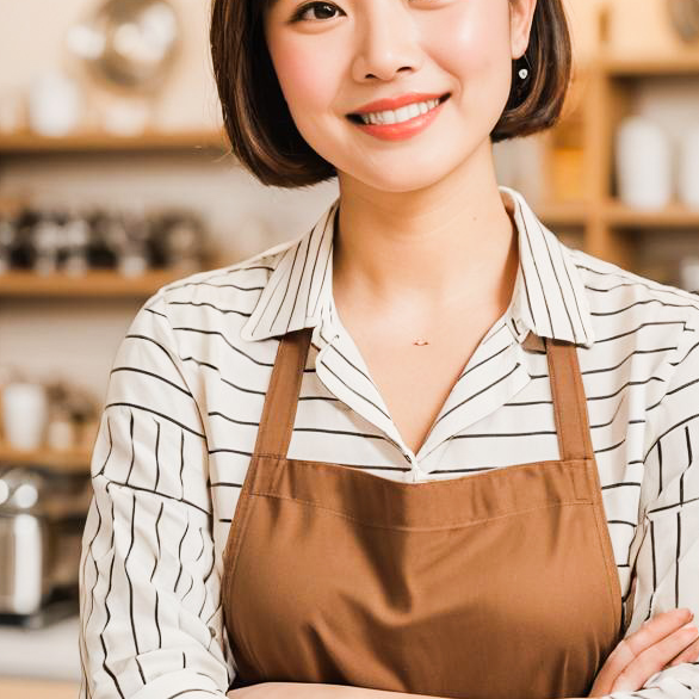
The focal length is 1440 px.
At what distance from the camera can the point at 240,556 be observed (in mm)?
1294

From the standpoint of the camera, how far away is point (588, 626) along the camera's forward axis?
124 cm

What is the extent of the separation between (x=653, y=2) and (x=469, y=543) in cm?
326

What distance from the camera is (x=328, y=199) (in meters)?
4.42

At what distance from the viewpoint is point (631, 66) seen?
392 centimetres

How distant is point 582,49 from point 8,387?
196 cm

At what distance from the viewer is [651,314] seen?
1286 mm

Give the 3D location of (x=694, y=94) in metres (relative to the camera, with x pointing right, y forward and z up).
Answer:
(1.02, 4.19, 0.75)

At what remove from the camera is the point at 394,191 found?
1.28 metres

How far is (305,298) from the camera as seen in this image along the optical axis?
1.36 metres

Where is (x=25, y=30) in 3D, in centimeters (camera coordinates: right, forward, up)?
(-107, 472, 105)

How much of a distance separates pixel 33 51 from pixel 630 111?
1.96m

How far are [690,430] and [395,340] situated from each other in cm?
30

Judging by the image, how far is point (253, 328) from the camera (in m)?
1.36

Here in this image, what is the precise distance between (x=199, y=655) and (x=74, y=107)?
340cm

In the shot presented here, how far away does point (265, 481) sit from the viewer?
130 centimetres

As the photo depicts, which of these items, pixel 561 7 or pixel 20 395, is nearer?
pixel 561 7

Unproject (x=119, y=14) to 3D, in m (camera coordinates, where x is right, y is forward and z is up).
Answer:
(-0.74, 4.57, 1.07)

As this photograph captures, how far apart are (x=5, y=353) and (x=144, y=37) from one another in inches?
44.9

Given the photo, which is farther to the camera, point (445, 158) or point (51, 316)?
point (51, 316)
